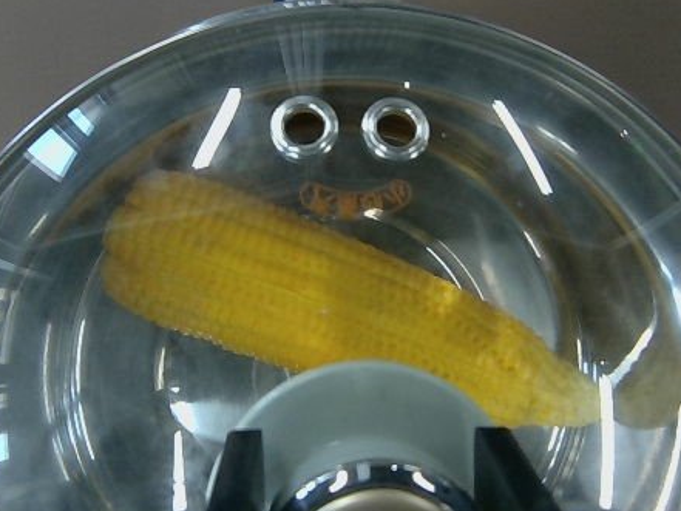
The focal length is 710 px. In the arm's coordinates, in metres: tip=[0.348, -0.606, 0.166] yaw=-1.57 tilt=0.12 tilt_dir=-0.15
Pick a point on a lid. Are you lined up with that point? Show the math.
Lid: pixel (315, 181)
Going straight down, the gripper lands at: (368, 467)
Error right in the image ~ -0.009 m
Error up in the image ~ 0.069 m
Image right, in the arm's axes = (cos(yaw), sin(yaw)) = (cos(-1.57), sin(-1.57)) = (0.001, -1.000)
Image up, in the arm's axes = (-sin(yaw), cos(yaw)) = (1.000, 0.001)
Move = error right * image right + error up * image up = -0.009 * (0.001, -1.000) + 0.069 * (1.000, 0.001) = (0.069, 0.009) m
Target = tip + move = (0.348, -0.606) + (0.069, 0.009) = (0.417, -0.597) m
Length of the move = sqrt(0.069**2 + 0.009**2) = 0.070 m
Lined up (within 0.02 m)? 0.070 >= 0.02, so no
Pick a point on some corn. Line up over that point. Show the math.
Corn: pixel (209, 261)
Going straight down, the gripper lands at: (368, 467)
Error right in the image ~ -0.044 m
Error up in the image ~ 0.043 m
Image right, in the arm's axes = (cos(yaw), sin(yaw)) = (cos(-1.57), sin(-1.57)) = (0.001, -1.000)
Image up, in the arm's axes = (-sin(yaw), cos(yaw)) = (1.000, 0.001)
Move = error right * image right + error up * image up = -0.044 * (0.001, -1.000) + 0.043 * (1.000, 0.001) = (0.043, 0.044) m
Target = tip + move = (0.348, -0.606) + (0.043, 0.044) = (0.391, -0.562) m
Length of the move = sqrt(0.043**2 + 0.044**2) = 0.062 m
Lined up before the move (within 0.02 m)? 0.062 >= 0.02, so no
